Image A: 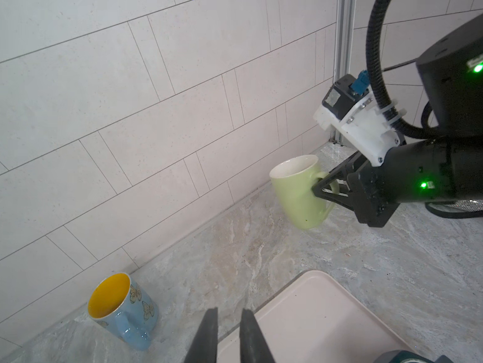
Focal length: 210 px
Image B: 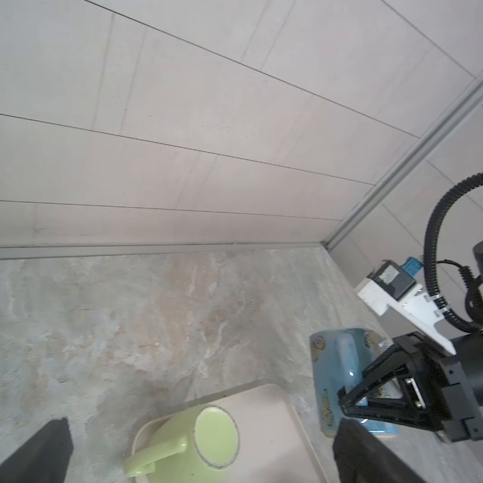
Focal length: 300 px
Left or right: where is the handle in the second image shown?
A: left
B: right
A
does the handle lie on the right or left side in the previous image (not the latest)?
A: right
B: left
B
